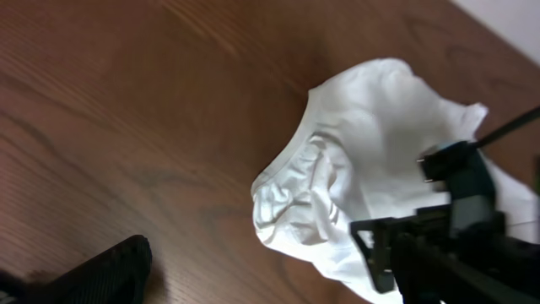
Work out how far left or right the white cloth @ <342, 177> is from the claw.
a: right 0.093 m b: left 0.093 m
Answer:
a: right 0.093 m
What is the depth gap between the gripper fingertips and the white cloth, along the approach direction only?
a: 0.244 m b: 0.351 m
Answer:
a: 0.244 m
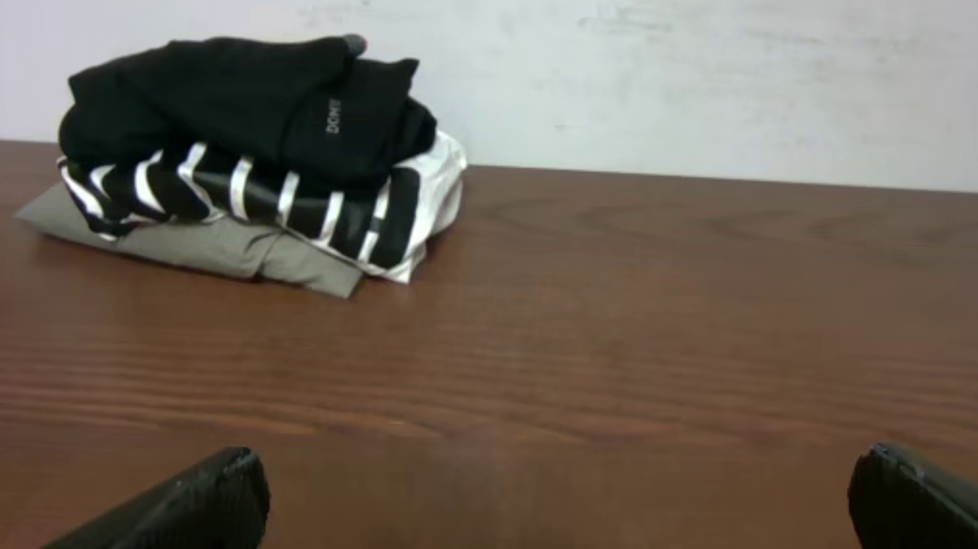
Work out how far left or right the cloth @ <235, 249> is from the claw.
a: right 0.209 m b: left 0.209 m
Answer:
b: left 0.209 m
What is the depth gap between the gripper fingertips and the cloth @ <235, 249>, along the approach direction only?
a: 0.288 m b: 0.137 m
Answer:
a: 0.288 m
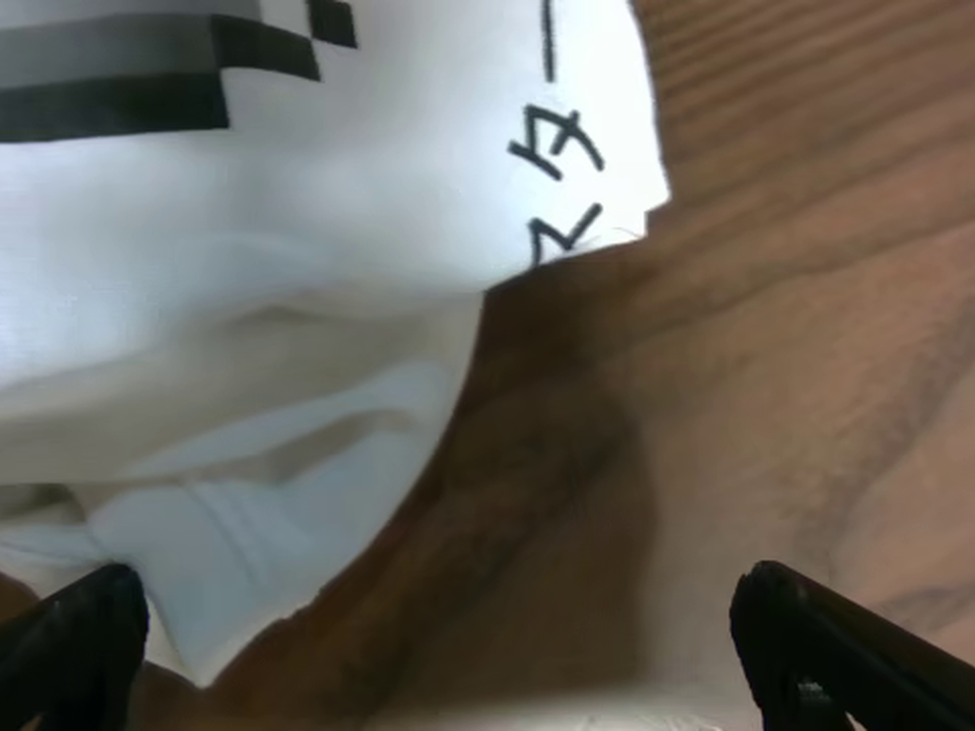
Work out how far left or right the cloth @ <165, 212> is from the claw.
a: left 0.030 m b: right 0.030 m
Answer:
a: left 0.030 m
